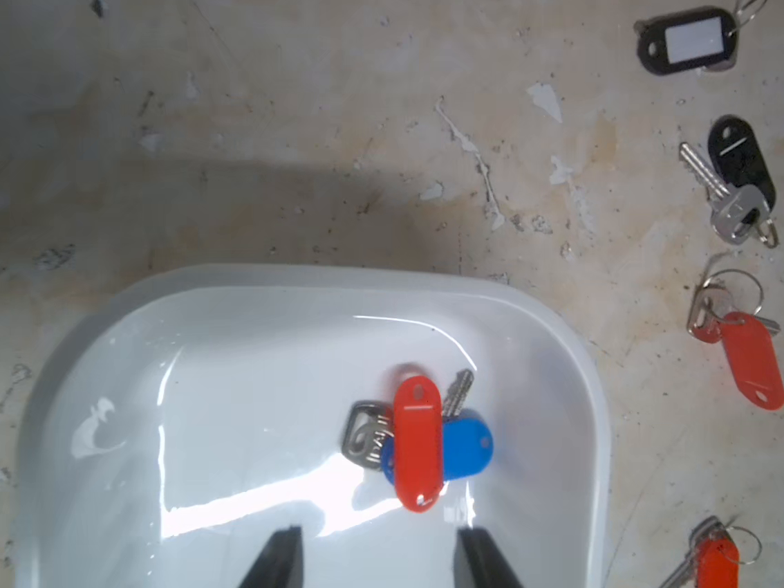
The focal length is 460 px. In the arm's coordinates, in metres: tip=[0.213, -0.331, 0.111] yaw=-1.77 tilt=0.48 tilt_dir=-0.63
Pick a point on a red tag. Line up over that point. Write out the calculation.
Red tag: at (419, 427)
Where the gripper would land: (343, 410)
Offset right in the picture ~ 0.028 m
Offset up in the picture ~ -0.004 m
Picture right, in the arm's axes = (cos(yaw), sin(yaw)) = (cos(-1.77), sin(-1.77)) = (-0.198, -0.980)
Picture up, in the arm's axes = (-sin(yaw), cos(yaw)) = (0.980, -0.198)
Move = offset right * picture right + offset up * picture up = 0.028 * (-0.198, -0.980) + (-0.004) * (0.980, -0.198) = (-0.009, -0.027) m
Target = tip + move = (0.213, -0.331) + (-0.009, -0.027) = (0.204, -0.358) m
Distance to move = sqrt((-0.009)**2 + (-0.027)**2) = 0.028 m
Lined up before the move (within 0.02 m)? 0.028 >= 0.02, so no
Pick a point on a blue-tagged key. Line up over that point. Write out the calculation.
Blue-tagged key: at (470, 447)
Where the gripper would land: (343, 410)
Offset right in the picture ~ 0.052 m
Offset up in the picture ~ -0.015 m
Picture right, in the arm's axes = (cos(yaw), sin(yaw)) = (cos(-1.77), sin(-1.77)) = (-0.198, -0.980)
Picture up, in the arm's axes = (-sin(yaw), cos(yaw)) = (0.980, -0.198)
Move = offset right * picture right + offset up * picture up = 0.052 * (-0.198, -0.980) + (-0.015) * (0.980, -0.198) = (-0.025, -0.048) m
Target = tip + move = (0.213, -0.331) + (-0.025, -0.048) = (0.188, -0.379) m
Distance to move = sqrt((-0.025)**2 + (-0.048)**2) = 0.054 m
Lined up before the move (within 0.02 m)? 0.054 >= 0.02, so no
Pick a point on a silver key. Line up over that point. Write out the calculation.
Silver key: at (742, 202)
Where the gripper would land: (343, 410)
Offset right in the picture ~ 0.189 m
Offset up in the picture ~ 0.084 m
Picture right, in the arm's axes = (cos(yaw), sin(yaw)) = (cos(-1.77), sin(-1.77)) = (-0.198, -0.980)
Picture up, in the arm's axes = (-sin(yaw), cos(yaw)) = (0.980, -0.198)
Move = offset right * picture right + offset up * picture up = 0.189 * (-0.198, -0.980) + 0.084 * (0.980, -0.198) = (0.045, -0.202) m
Target = tip + move = (0.213, -0.331) + (0.045, -0.202) = (0.258, -0.533) m
Distance to move = sqrt(0.045**2 + (-0.202)**2) = 0.207 m
Lined up before the move (within 0.02 m)? 0.207 >= 0.02, so no
